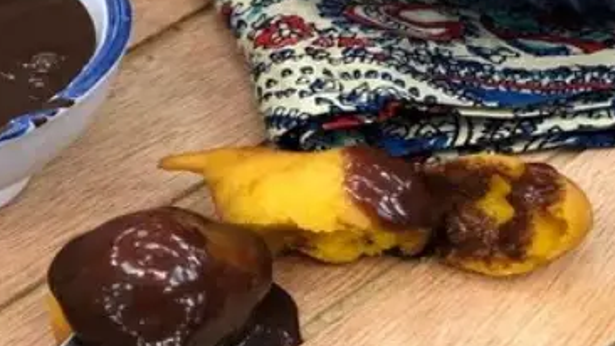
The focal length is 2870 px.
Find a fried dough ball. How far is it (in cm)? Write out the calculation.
Pixel: (320, 200)
Edges: (162, 167), (434, 220)
Apparent span = sqrt((434 - 162)^2 + (220 - 167)^2) = 277 px
True span ≈ 5.0 cm
Distance from the camera = focal length * true span / apparent span = 2870 * 5.0 / 277 = 51.8 cm
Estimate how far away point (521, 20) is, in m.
0.583
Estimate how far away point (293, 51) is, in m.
0.569
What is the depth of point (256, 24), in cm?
58.4
